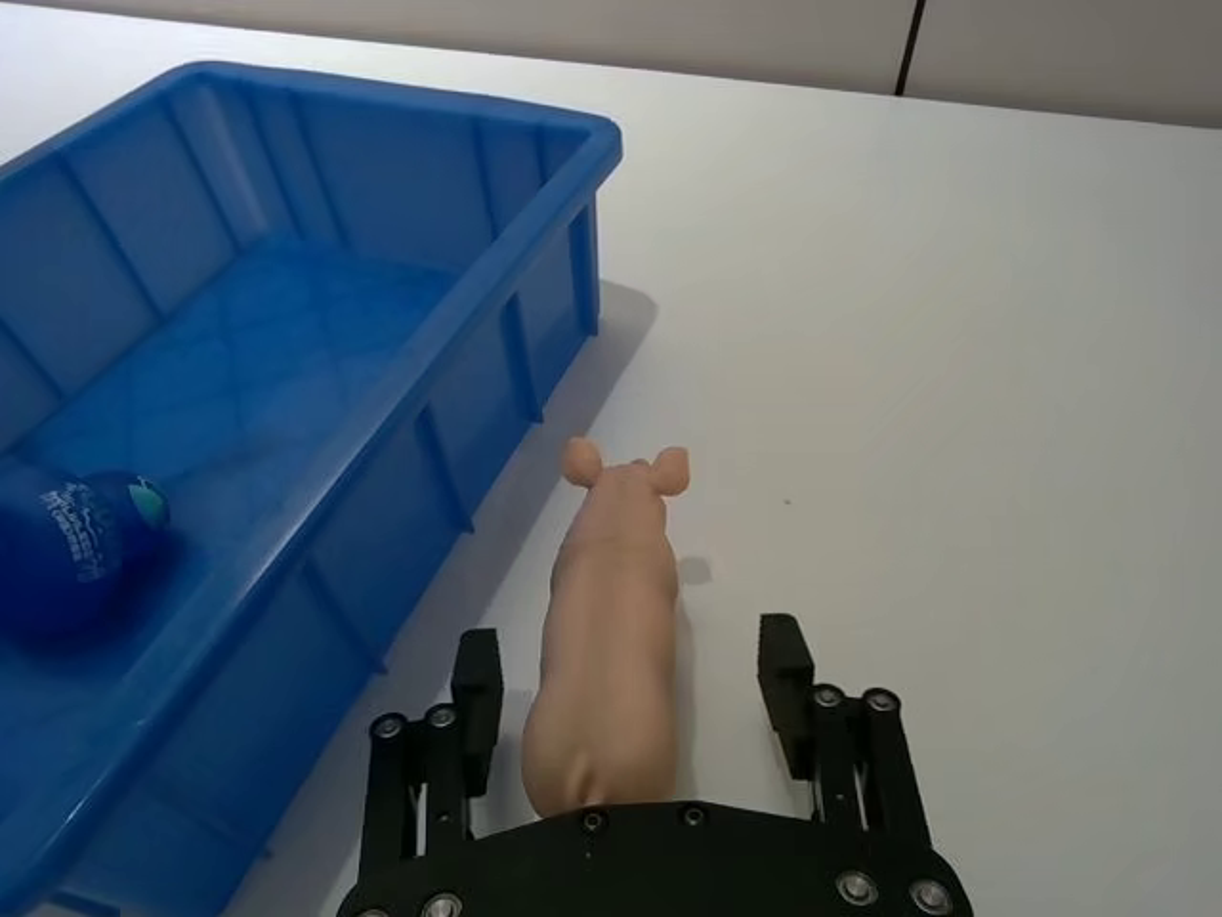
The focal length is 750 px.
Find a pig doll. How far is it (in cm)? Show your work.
Position in the image: (611, 621)
Edges: (544, 626), (677, 632)
Size in the image = sqrt((677 - 544)^2 + (632 - 626)^2) = 133 px
Physical size: about 2.8 cm
Distance = focal length * physical size / size in the image = 750 * 2.8 / 133 = 15.8 cm
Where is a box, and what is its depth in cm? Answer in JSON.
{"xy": [590, 163], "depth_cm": 22.2}
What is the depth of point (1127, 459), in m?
0.236
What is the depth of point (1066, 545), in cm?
21.6
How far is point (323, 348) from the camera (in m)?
0.274
